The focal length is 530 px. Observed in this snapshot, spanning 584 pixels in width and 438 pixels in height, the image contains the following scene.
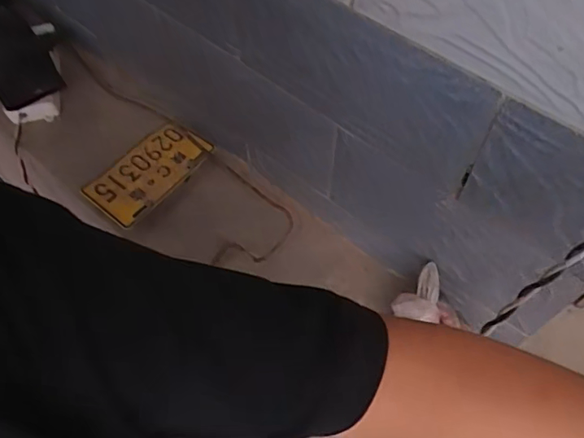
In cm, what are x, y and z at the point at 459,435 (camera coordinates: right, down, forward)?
(8.0, 10.3, 25.1)

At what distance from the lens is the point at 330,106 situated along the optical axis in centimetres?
54.0

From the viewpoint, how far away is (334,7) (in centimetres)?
43.6

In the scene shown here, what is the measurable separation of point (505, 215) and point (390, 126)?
5.18 inches

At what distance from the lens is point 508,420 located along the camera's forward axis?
24.2 centimetres

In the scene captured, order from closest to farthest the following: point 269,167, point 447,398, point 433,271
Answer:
1. point 447,398
2. point 433,271
3. point 269,167

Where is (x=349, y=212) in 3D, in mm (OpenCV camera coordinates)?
(73, -9, 671)

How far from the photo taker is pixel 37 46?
85.8 cm

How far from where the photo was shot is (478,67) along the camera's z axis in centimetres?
37.5

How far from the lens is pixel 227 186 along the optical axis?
0.75 m

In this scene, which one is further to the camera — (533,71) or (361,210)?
(361,210)

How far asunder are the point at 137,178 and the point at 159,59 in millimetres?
174

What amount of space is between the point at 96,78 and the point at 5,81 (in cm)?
13.8

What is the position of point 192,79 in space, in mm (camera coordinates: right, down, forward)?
(-139, -195, 733)

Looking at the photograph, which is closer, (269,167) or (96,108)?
(269,167)

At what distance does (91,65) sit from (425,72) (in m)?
0.68

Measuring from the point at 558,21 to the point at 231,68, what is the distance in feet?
1.33

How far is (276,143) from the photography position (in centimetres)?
68.2

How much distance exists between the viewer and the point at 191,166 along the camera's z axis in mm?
765

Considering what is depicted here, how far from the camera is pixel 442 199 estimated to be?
512 mm

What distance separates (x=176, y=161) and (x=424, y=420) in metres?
0.59

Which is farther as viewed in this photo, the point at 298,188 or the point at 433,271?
the point at 298,188

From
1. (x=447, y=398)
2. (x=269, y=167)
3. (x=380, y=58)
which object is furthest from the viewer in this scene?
(x=269, y=167)
